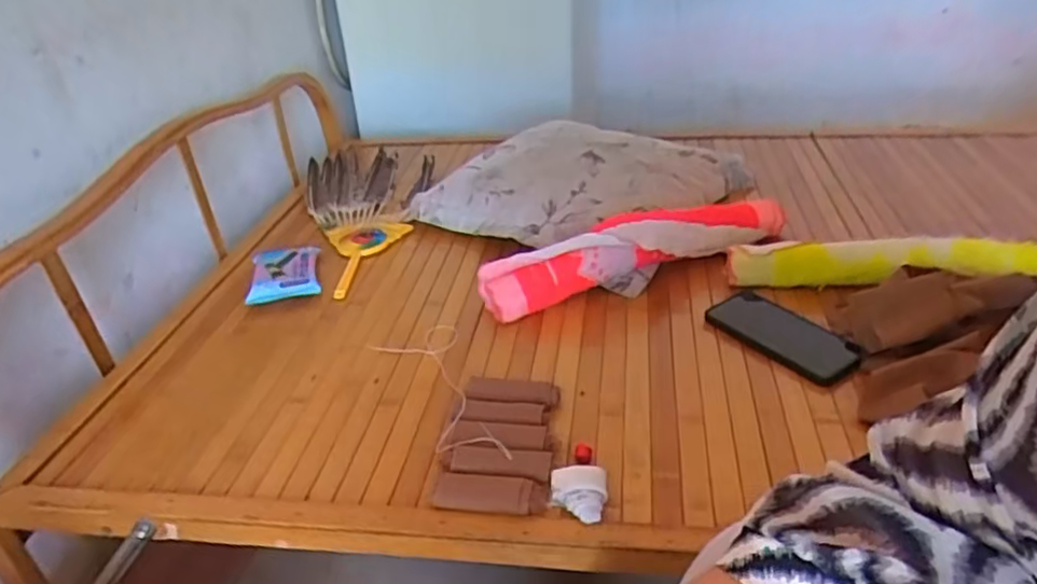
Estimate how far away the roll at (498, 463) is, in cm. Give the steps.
Endpoints: (444, 458), (552, 467)
True size ≈ 9.9 cm
Apparent size = √((552 - 444)² + (467 - 458)²) = 108 px
Focal length ≈ 690 px
Distance from the camera = focal length · true size / apparent size = 690 · 9.9 / 108 = 63.2 cm
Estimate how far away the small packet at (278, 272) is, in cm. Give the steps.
Endpoints: (245, 299), (321, 289)
True size ≈ 10.6 cm
Apparent size = √((321 - 245)² + (299 - 289)²) = 77 px
Distance from the camera = focal length · true size / apparent size = 690 · 10.6 / 77 = 95.0 cm
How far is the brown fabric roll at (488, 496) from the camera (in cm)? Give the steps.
Endpoints: (433, 490), (547, 498)
True size ≈ 10.1 cm
Apparent size = √((547 - 433)² + (498 - 490)²) = 114 px
Distance from the camera = focal length · true size / apparent size = 690 · 10.1 / 114 = 61.1 cm
